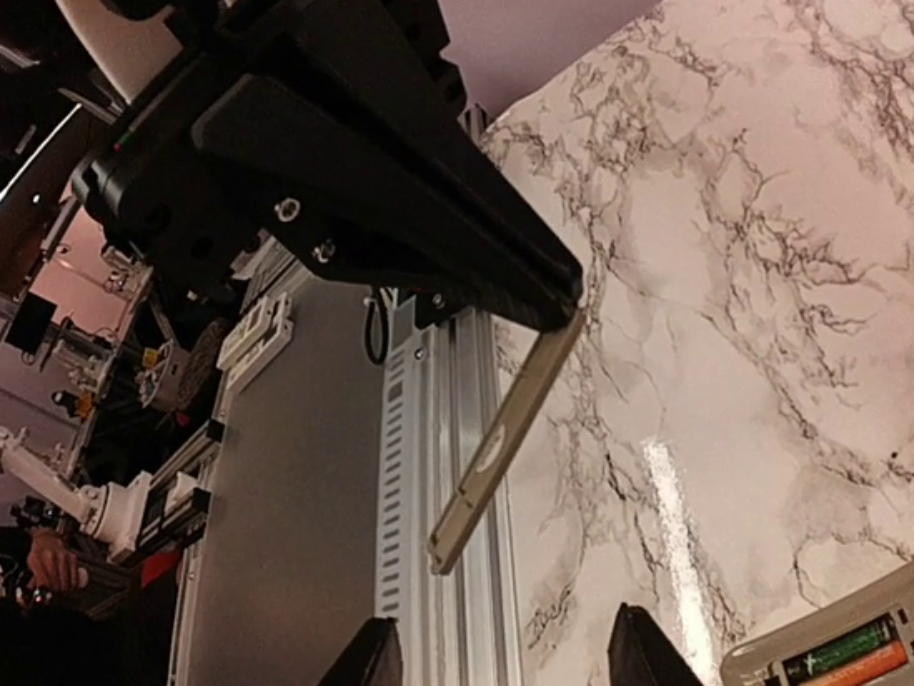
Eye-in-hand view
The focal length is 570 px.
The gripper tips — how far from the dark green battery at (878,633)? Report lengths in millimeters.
157 mm.
